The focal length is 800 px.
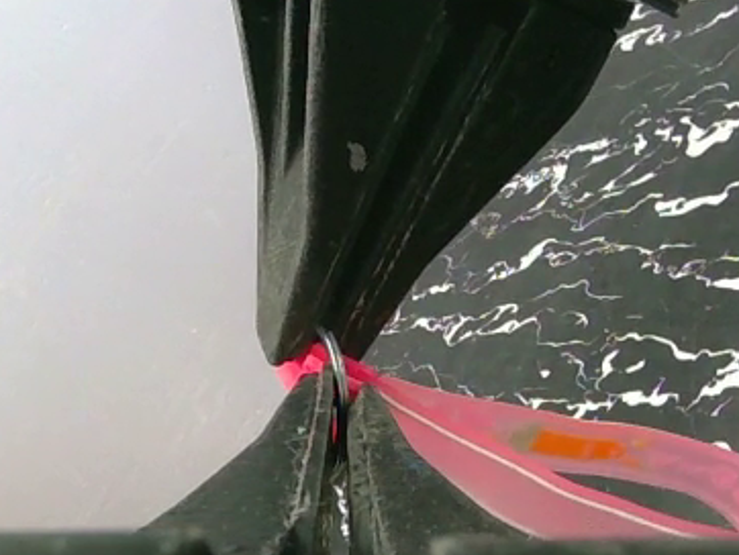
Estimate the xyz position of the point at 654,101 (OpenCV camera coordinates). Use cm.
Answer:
(19.8, -12.3, 56.6)

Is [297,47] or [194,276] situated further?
[194,276]

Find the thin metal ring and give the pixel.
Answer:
[331, 349]

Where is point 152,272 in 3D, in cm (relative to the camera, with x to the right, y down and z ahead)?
(-18.3, -0.4, 66.9)

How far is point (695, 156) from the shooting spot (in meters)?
0.485

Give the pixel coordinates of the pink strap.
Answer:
(590, 464)

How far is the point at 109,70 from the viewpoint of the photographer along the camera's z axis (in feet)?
2.170

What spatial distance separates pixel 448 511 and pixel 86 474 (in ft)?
2.023

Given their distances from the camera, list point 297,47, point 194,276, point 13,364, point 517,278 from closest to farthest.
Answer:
point 297,47 → point 517,278 → point 13,364 → point 194,276

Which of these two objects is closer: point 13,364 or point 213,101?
point 13,364

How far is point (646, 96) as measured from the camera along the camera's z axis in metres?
0.581

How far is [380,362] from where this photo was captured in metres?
0.659

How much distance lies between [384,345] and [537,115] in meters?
0.534

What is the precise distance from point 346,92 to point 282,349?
5.0 cm

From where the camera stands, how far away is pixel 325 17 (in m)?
0.120

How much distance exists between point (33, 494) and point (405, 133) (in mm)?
592

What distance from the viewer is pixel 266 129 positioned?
0.164m

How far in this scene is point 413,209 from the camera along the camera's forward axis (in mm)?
143

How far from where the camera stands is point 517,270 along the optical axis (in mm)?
569
